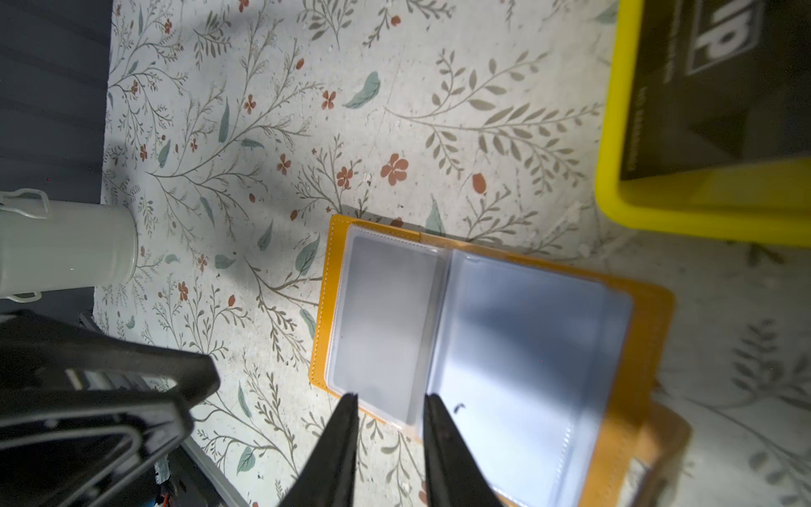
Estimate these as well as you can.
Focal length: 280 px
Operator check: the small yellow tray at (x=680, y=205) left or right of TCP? right
